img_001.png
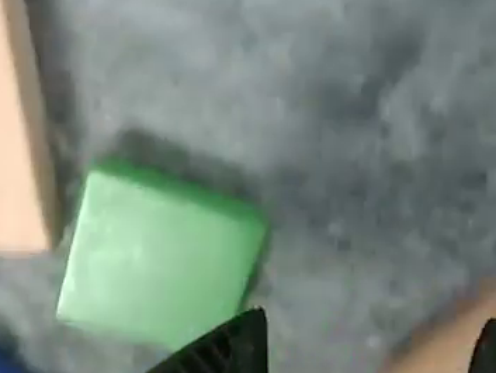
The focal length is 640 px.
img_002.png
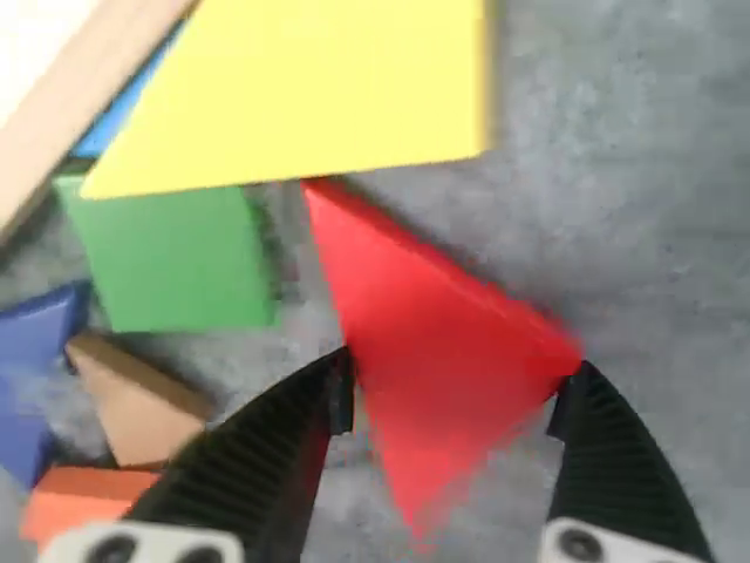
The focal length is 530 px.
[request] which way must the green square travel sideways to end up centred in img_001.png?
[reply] Right.
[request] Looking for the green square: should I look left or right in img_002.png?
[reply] Left.
